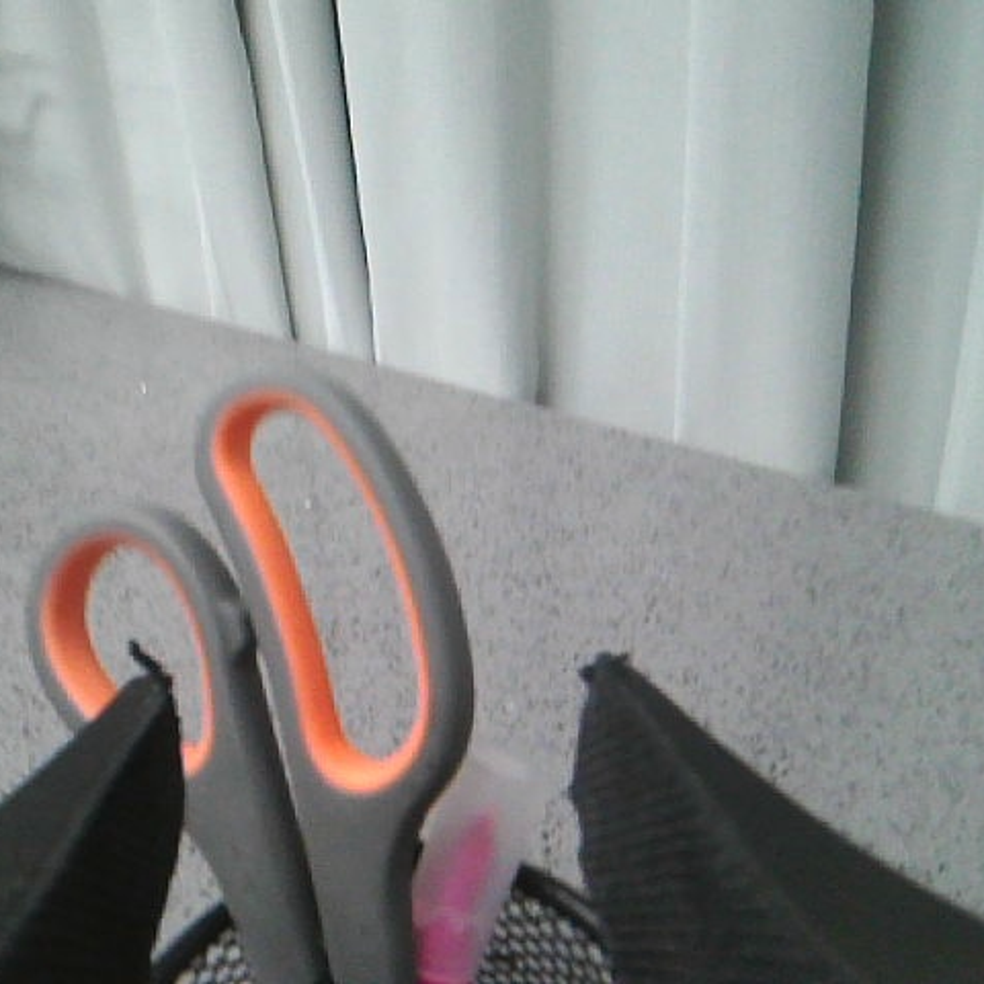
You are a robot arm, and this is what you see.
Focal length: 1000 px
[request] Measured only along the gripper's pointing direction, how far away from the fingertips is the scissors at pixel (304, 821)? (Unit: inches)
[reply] 0.9 in
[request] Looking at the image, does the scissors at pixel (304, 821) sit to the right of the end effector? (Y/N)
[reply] N
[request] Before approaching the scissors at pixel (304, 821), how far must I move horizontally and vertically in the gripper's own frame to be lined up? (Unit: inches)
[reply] 0.5 in left and 1.2 in down
